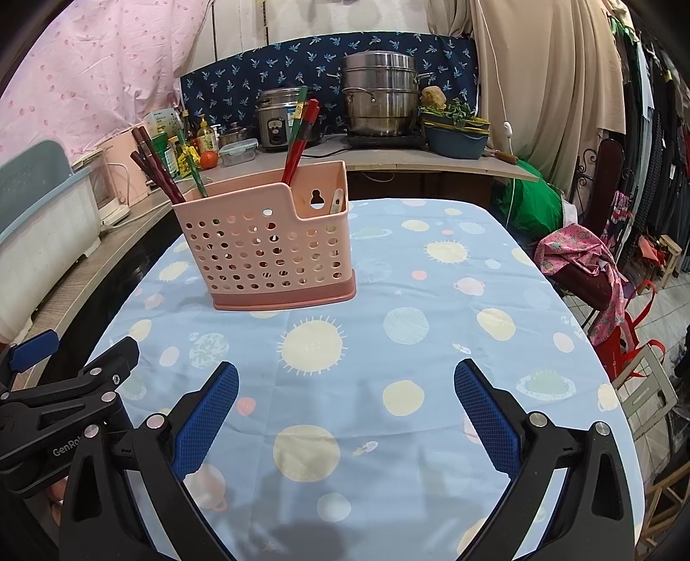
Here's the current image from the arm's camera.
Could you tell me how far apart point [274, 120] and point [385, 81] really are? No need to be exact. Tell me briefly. Straight line: 43 cm.
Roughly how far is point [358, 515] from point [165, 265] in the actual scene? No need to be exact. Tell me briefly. Straight line: 49 cm.
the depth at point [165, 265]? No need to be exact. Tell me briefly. Roughly 42 cm from the viewpoint.
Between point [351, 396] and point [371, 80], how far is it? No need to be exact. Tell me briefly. About 91 cm apart.
